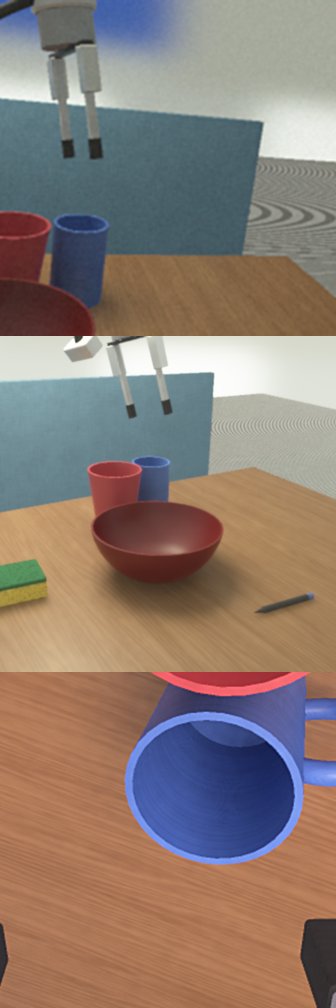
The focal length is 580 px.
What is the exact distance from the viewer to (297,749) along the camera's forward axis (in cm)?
21.5

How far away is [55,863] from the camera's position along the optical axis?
399mm

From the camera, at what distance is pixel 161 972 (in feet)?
1.46

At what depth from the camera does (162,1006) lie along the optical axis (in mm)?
469
